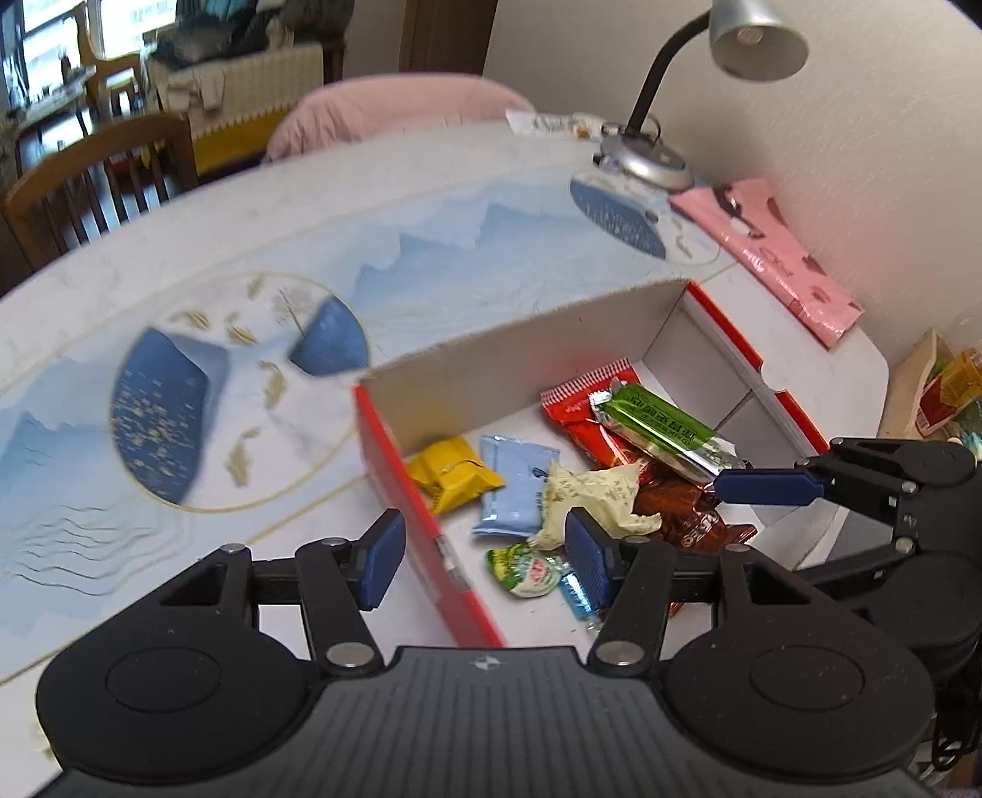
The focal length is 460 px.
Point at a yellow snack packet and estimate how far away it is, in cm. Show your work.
Location: (448, 469)
Endpoints: (440, 441), (468, 502)
Span in pixels = sqrt((468 - 440)**2 + (502 - 441)**2) = 67 px
Actual span ~ 4.7 cm
Depth = focal length * actual span / span in pixels = 460 * 4.7 / 67 = 32.3 cm
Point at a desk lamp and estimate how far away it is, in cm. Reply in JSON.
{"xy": [748, 59], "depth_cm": 40.6}
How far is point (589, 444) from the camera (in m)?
0.339
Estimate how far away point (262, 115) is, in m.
1.439
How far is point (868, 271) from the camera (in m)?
0.572
